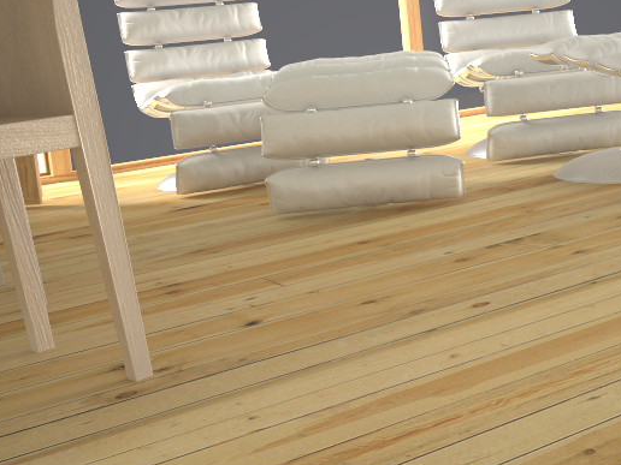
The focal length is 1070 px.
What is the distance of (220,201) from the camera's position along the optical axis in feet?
11.7

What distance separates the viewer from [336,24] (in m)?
5.18

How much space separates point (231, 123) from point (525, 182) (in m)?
1.03

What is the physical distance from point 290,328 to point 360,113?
3.86ft

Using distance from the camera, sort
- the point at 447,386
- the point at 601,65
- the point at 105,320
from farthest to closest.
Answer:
the point at 601,65 > the point at 105,320 > the point at 447,386

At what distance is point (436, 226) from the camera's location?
2.75 metres

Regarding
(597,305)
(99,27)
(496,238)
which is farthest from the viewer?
(99,27)

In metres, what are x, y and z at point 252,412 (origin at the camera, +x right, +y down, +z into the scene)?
(-0.08, 0.26, 1.56)

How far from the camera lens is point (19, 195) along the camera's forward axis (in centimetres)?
195

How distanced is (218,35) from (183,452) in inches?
122

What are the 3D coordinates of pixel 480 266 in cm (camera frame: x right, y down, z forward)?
(36, 7, 226)

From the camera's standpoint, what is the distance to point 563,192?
9.93 feet

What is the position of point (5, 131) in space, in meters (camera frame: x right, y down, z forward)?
(-0.44, -0.15, 1.57)

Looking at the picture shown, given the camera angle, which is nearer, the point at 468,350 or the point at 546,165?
the point at 468,350

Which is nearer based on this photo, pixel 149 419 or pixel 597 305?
pixel 149 419

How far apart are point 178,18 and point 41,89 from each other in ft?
8.58

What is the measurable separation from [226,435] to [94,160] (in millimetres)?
485

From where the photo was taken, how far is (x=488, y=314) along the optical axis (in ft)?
6.23

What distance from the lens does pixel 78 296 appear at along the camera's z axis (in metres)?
2.42

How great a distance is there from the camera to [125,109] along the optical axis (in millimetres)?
4700

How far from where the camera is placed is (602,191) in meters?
2.98

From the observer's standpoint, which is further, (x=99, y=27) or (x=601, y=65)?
(x=99, y=27)

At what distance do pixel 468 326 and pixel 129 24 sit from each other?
271cm
